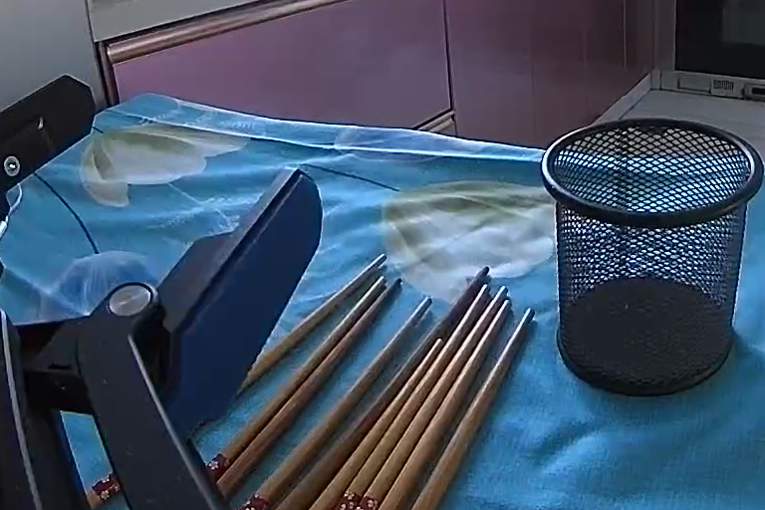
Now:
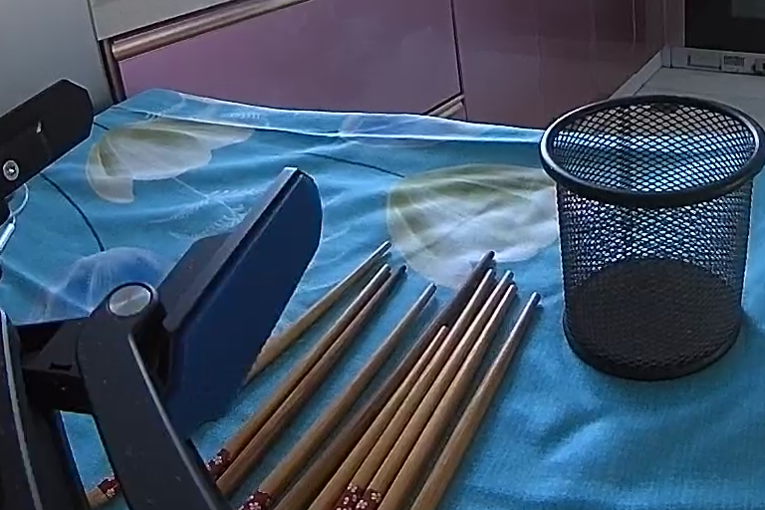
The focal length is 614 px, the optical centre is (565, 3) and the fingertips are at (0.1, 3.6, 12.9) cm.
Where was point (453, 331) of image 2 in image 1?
[449, 343]
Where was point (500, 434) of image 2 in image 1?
[496, 447]
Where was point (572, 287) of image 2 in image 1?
[567, 304]
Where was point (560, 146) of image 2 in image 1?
[559, 166]
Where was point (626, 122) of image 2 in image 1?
[623, 144]
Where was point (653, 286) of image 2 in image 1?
[648, 305]
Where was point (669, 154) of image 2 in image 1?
[665, 177]
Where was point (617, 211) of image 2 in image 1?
[613, 231]
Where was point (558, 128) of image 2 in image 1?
[559, 148]
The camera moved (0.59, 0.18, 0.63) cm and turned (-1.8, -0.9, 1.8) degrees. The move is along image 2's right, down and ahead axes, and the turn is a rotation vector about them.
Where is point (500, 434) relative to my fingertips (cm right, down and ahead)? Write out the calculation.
In image 1: (496, 447)
Lens distortion: large, but it mostly cancels out here
Without the rotation = (496, 447) rotated by (1.8, 0.9, -1.8) degrees = (520, 419)
Disparity in x = 520 − 500 = 20 px
Pixels from centre = 520 − 565 = -45 px
Depth = (focal length × move right − pixels from centre × move ahead) / disparity = (614 × 0.59 − (-45) × 0.63) / 20 = (362.26 − (-28.35)) / 20 = 390.61 / 20 = 19.5 cm
Right of the camera ≈ -2.5 cm
Down from the camera ≈ 16.8 cm
From the fingertips = (right, down, depth) − fingertips = (-2.5, 16.8, 19.5) − (0.1, 3.6, 12.9) = (-2.6, 13.2, 6.6) cm
Between the fingers? no
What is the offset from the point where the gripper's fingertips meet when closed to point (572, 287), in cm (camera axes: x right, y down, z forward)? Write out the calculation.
In image 1: (567, 304)
Lens distortion: large, but it mostly cancels out here
Without the rotation = (567, 304) rotated by (1.8, 0.9, -1.8) degrees = (586, 280)
Disparity in x = 586 − 572 = 14 px
Pixels from centre = 586 − 565 = 21 px
Depth = (focal length × move right − pixels from centre × move ahead) / disparity = (614 × 0.59 − 21 × 0.63) / 14 = (362.26 − 13.23) / 14 = 349.03 / 14 = 24.9 cm
Right of the camera ≈ 0.3 cm
Down from the camera ≈ 12.4 cm
From the fingertips = (right, down, depth) − fingertips = (0.3, 12.4, 24.9) − (0.1, 3.6, 12.9) = (0.2, 8.8, 12.0) cm
Between the fingers? no
